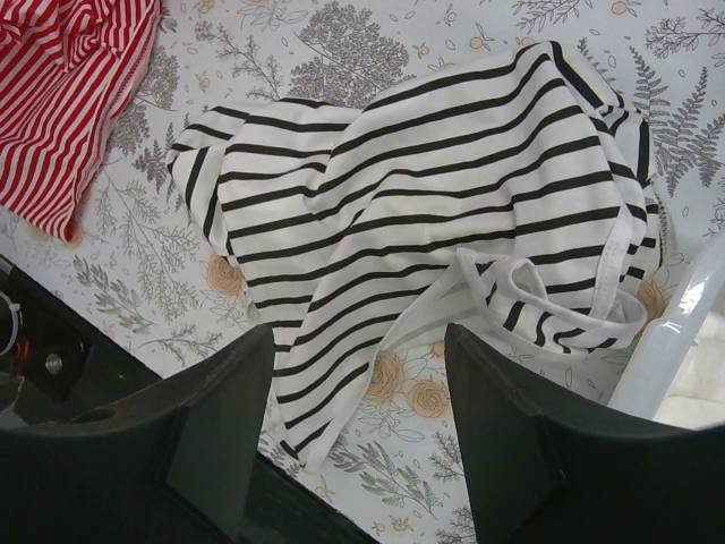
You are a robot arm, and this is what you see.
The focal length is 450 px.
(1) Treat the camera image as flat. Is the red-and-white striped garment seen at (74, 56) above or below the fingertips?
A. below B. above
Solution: B.
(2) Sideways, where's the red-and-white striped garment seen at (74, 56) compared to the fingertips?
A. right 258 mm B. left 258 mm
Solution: B.
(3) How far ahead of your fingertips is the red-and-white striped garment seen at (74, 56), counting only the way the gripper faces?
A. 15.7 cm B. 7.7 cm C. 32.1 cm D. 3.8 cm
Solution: C.
